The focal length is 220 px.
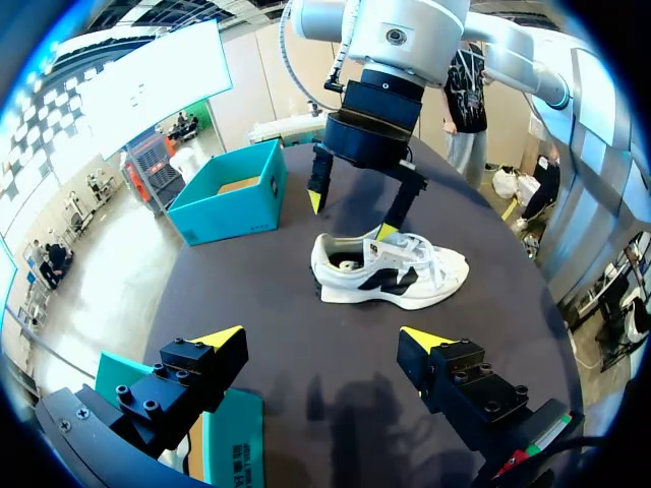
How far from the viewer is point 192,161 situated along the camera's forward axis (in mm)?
2322

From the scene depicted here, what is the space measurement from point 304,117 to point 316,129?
0.18 meters

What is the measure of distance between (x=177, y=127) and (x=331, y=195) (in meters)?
7.13

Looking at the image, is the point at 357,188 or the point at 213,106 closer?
the point at 357,188

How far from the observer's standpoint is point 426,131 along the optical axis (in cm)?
188.3

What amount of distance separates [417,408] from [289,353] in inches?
9.01

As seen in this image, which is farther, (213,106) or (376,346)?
(213,106)

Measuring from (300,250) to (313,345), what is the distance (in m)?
0.23

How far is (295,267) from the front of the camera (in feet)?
1.51

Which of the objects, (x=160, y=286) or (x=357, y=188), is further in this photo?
(x=160, y=286)

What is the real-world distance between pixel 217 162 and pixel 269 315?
0.68 m

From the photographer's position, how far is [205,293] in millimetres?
446

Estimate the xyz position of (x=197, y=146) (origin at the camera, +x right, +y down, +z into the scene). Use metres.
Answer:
(-3.284, -2.670, 4.467)

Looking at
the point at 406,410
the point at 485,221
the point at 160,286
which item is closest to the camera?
the point at 406,410

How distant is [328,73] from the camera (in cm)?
165.0

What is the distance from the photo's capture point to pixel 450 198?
21.53 inches

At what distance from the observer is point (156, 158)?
7.037ft

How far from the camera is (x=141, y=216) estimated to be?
2.85 meters

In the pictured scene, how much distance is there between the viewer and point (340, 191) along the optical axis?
2.109ft

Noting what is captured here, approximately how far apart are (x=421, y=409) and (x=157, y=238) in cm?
307.6

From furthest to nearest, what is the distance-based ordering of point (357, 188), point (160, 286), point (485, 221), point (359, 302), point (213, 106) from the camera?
point (213, 106), point (160, 286), point (357, 188), point (485, 221), point (359, 302)

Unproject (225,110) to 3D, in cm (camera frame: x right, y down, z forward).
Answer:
(-119.6, -169.0, 202.2)

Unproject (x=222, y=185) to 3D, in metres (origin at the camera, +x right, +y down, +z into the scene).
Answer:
(-0.433, -0.272, 0.821)
